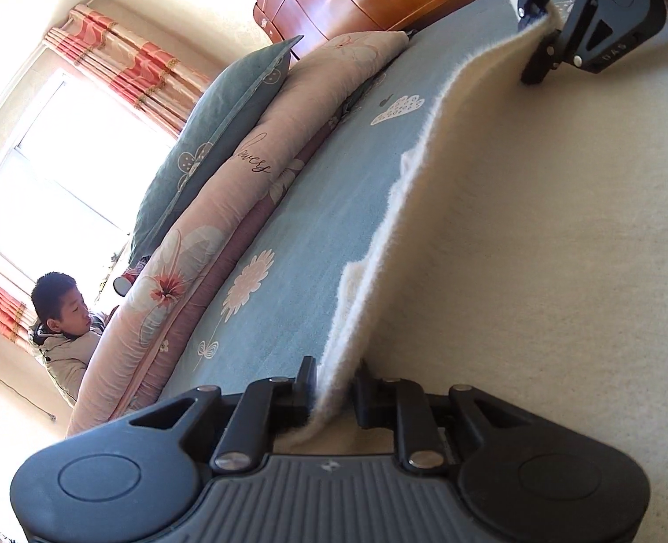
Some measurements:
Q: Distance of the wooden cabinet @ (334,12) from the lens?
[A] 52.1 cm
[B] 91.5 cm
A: [B] 91.5 cm
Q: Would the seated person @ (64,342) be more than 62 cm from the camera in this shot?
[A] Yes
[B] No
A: [A] Yes
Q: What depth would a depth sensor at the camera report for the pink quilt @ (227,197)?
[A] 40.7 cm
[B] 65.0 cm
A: [B] 65.0 cm
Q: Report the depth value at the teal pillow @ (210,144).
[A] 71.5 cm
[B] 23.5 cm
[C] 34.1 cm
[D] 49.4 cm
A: [A] 71.5 cm
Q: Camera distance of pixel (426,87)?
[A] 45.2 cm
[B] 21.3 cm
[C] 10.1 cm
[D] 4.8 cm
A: [A] 45.2 cm
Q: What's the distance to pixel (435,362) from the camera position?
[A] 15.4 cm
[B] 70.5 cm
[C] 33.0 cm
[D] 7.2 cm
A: [A] 15.4 cm
